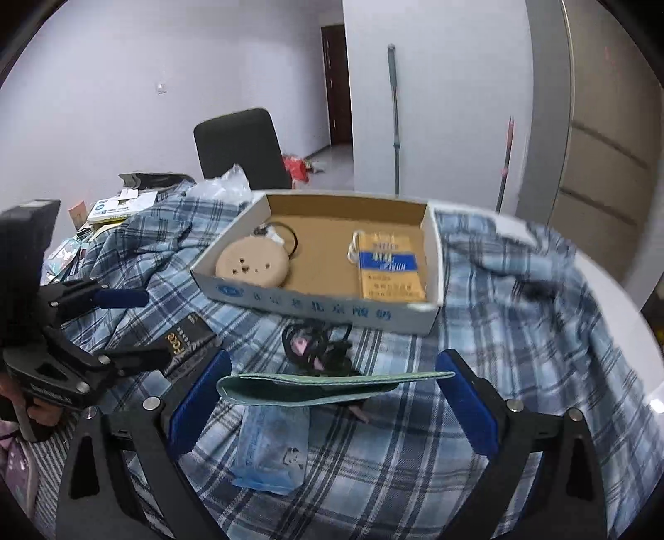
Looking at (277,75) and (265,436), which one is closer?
(265,436)

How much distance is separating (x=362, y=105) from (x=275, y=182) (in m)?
0.611

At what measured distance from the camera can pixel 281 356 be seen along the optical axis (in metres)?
0.198

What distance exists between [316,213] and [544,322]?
0.321 m

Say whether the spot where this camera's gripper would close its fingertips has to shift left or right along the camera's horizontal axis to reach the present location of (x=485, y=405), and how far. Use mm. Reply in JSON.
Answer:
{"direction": "right", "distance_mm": 49}

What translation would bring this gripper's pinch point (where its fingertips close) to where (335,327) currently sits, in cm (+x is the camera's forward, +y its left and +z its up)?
(9.2, -0.4, -0.8)

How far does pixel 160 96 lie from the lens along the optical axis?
1115 mm

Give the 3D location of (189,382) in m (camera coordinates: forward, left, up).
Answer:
(0.078, 0.052, -0.039)

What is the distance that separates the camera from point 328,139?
12.045 feet

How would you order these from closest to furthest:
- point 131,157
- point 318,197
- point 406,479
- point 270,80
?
point 406,479 < point 318,197 < point 131,157 < point 270,80

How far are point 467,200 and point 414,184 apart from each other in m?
0.303

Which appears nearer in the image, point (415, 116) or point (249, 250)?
point (249, 250)

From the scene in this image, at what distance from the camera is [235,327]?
0.749ft

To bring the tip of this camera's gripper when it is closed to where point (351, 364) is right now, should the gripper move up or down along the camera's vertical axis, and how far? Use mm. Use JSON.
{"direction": "down", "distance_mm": 30}

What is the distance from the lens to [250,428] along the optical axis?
0.430 ft

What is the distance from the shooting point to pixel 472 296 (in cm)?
23.4

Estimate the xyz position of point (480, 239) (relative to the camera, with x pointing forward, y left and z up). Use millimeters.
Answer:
(270, -183, 46)

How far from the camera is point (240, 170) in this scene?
47.0cm

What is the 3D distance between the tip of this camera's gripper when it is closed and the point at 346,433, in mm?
73

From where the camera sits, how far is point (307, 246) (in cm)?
31.3

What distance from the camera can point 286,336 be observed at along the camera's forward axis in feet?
0.666

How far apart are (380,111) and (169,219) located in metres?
1.171

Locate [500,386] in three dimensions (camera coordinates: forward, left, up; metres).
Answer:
(0.149, -0.129, -0.083)

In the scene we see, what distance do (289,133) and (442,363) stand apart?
318.6 cm

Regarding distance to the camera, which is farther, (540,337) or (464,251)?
(464,251)

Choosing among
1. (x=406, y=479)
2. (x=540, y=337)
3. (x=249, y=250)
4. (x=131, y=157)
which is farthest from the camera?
(x=131, y=157)

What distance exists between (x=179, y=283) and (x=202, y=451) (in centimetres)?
20.4
